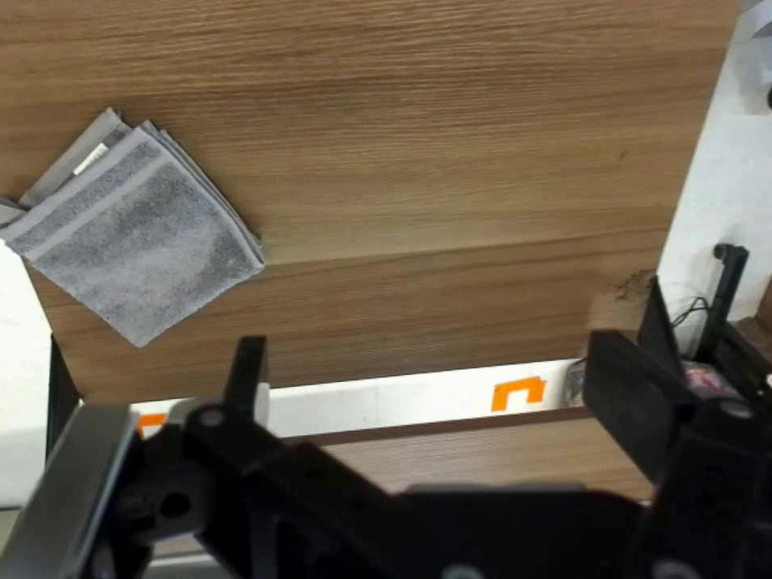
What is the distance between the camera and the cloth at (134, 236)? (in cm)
The distance from the camera to the cloth at (134, 236) is 50.2 cm.
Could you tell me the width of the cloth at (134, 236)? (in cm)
Side to side, the width of the cloth at (134, 236) is about 17.0 cm.
